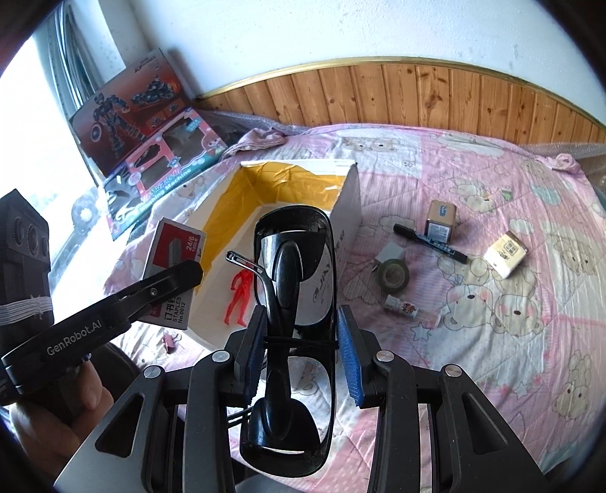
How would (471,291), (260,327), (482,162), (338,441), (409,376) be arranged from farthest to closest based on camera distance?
(482,162) → (471,291) → (338,441) → (260,327) → (409,376)

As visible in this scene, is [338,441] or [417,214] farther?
[417,214]

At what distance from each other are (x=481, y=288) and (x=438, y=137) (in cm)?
47.1

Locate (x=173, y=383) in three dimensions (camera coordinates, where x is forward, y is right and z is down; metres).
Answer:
(0.064, -0.044, 0.046)

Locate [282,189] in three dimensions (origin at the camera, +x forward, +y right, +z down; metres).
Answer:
(0.428, -0.033, -0.116)

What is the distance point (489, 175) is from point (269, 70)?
68.8 centimetres

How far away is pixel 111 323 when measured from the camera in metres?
0.08

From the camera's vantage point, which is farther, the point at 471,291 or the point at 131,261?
the point at 131,261

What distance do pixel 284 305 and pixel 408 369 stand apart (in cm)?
6.4

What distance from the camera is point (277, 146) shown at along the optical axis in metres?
0.69

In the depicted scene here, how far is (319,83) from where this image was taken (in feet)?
1.83

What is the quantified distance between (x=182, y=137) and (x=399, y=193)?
0.71m

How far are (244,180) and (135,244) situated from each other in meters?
0.34

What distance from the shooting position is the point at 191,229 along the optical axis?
151 mm

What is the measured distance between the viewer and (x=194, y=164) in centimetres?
63.8

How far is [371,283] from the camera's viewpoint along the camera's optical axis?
325 millimetres

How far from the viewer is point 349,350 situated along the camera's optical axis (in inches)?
3.44

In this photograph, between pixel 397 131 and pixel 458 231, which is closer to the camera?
pixel 458 231

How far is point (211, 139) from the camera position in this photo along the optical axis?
2.161 feet

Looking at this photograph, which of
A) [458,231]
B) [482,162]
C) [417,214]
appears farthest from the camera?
[482,162]

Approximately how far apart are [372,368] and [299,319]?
5.5 centimetres

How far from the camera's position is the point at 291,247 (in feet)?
0.39

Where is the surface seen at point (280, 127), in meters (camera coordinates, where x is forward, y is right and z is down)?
(0.715, -0.067, -0.421)
